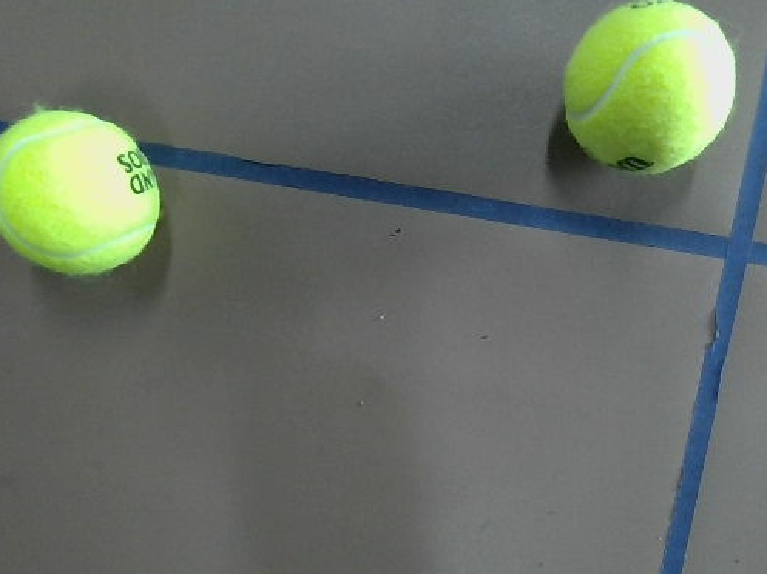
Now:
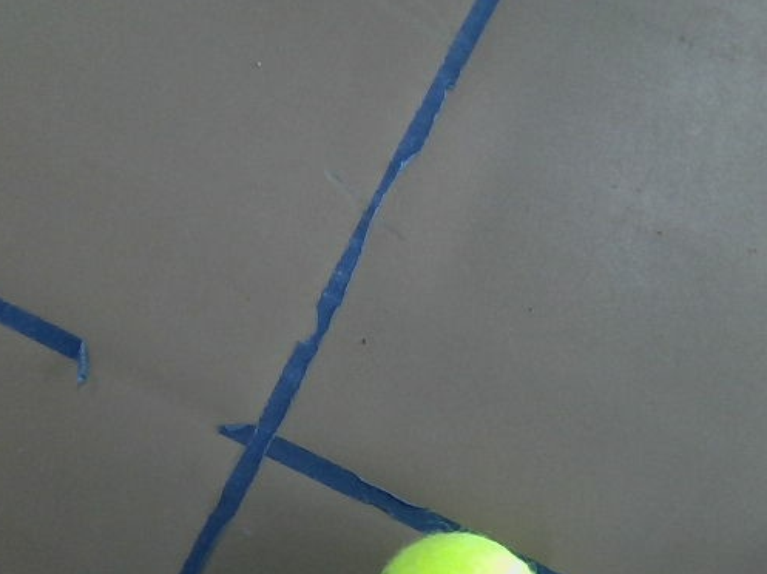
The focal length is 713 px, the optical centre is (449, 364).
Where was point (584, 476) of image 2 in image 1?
[182, 58]
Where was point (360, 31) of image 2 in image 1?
out of view
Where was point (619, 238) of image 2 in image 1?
out of view
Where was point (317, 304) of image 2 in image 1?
out of view
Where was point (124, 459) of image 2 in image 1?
out of view
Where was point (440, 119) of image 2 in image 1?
out of view
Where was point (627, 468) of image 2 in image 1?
[216, 39]
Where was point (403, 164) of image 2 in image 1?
out of view
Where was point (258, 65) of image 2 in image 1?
out of view
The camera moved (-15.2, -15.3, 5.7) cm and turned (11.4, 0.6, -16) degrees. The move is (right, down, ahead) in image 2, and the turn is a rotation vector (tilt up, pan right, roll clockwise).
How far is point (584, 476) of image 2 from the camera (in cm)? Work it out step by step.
In image 1: (182, 58)
Lens distortion: small
Corrected for the turn = (182, 58) rotated by (-11.4, -0.6, 16) degrees = (262, 155)
Shift in x = 262 - 584 = -322 px
Pixels from centre = 262 - 449 = -187 px
Depth = (focal length * move right - pixels from centre * move ahead) / shift = (713 * (-15.2) - (-187) * 5.7) / (-322) = (-10837.6 - (-1065.9)) / (-322) = -9771.7 / (-322) = 30.3 cm
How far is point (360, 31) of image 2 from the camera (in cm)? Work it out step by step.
In image 1: out of view, so can't triangulate
Estimated depth ~ 33.1 cm
